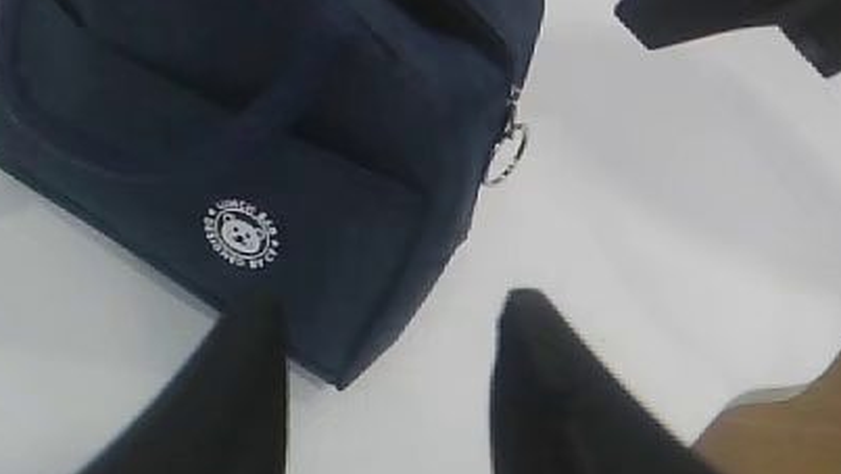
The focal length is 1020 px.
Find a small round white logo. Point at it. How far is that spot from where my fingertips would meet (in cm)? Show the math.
Where the fingertips would meet: at (395, 397), depth: about 12.0 cm
Small round white logo: at (238, 230), depth: about 40.1 cm
Forward = object depth - fingertip depth = 40.1 - 12.0 = 28.1 cm
Right of the fingertips: about -5.5 cm
Down from the fingertips: about 1.8 cm
Distance = sqrt(forward^2 + right^2 + down^2) = sqrt(28.1^2 + (-5.5)^2 + 1.8^2) = 28.7 cm
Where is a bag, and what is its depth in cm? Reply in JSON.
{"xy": [261, 34], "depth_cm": 34.4}
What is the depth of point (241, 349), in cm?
10.0
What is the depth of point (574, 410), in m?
0.089
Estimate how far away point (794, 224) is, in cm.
58.8
